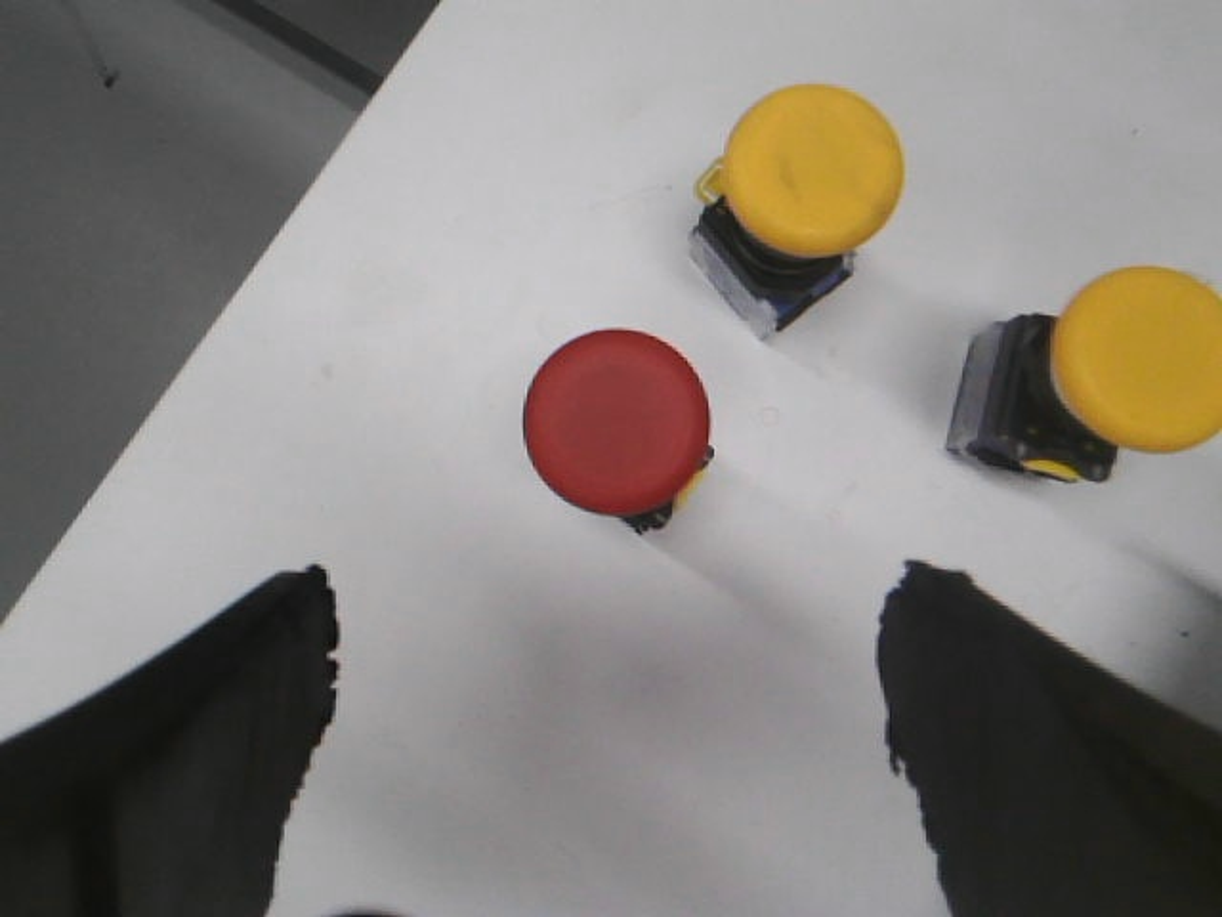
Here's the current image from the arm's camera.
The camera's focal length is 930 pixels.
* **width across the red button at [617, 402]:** 4 cm
